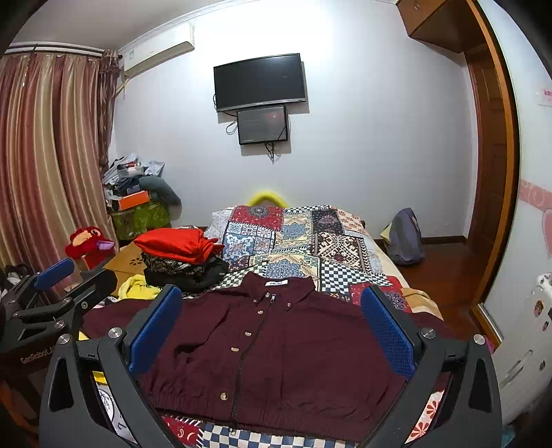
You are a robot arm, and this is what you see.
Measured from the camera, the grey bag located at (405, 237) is 144 cm away.
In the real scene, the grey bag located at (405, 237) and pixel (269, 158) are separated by 127 cm, point to point.
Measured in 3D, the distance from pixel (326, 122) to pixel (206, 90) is 106 cm.
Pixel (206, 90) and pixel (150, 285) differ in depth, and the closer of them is pixel (150, 285).
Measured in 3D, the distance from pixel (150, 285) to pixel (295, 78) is 163 cm.
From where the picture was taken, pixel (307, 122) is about 151 cm away.
